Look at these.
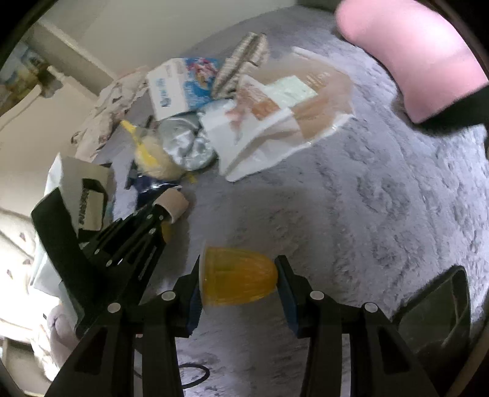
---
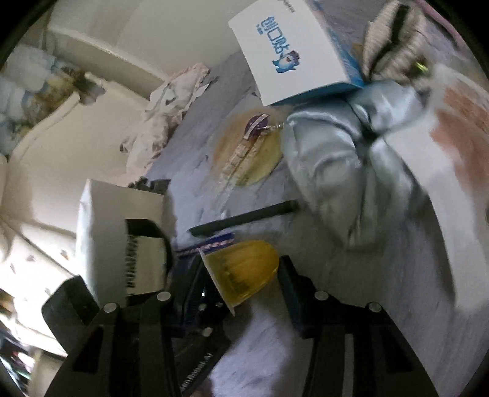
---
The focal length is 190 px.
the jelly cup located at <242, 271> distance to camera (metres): 0.103
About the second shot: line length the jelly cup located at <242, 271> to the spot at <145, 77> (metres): 1.253
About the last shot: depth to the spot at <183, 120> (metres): 0.645
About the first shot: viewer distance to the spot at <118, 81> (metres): 0.710
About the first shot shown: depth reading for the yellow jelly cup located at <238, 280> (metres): 0.096
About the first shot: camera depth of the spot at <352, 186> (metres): 0.142
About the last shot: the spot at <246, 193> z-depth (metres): 0.210
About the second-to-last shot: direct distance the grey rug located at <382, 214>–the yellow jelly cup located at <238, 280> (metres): 0.123
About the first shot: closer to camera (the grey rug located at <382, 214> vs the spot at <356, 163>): grey rug located at <382, 214>
